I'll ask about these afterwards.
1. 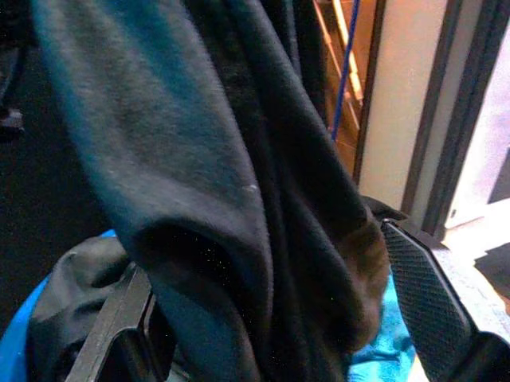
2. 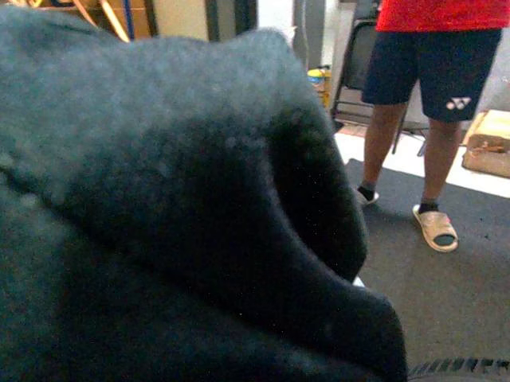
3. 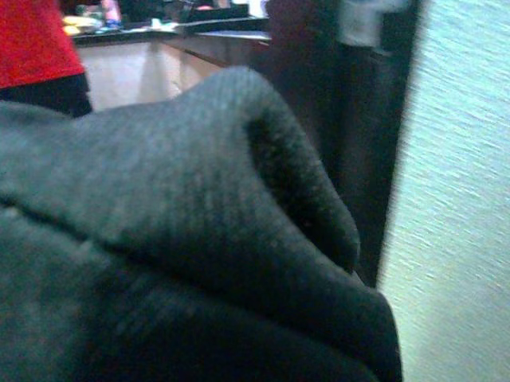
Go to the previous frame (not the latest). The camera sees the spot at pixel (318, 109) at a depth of 6.5 centimeters.
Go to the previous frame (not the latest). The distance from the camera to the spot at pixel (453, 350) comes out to 83.2 centimeters.
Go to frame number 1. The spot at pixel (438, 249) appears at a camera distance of 8.5 centimeters.
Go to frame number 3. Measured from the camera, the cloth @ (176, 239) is 5.9 centimeters away.
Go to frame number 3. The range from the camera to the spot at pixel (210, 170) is 6.3 centimeters.
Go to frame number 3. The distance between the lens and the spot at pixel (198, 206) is 6.1 centimeters.
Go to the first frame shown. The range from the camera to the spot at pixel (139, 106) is 6.4 centimeters.
